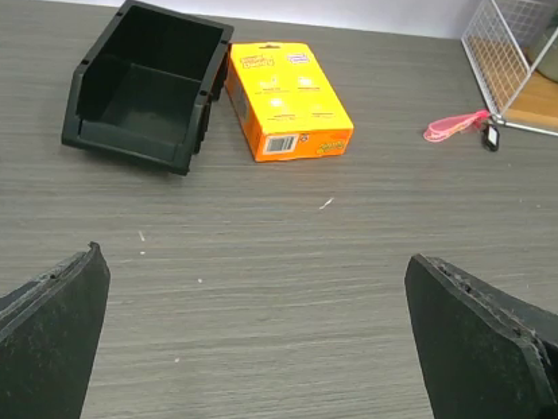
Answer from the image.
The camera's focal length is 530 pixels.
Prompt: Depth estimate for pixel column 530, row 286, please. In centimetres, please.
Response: 52.4 centimetres

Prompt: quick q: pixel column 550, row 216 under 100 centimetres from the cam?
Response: yes

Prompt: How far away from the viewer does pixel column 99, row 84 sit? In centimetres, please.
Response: 51.1 centimetres

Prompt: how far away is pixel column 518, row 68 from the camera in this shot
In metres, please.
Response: 0.757 metres

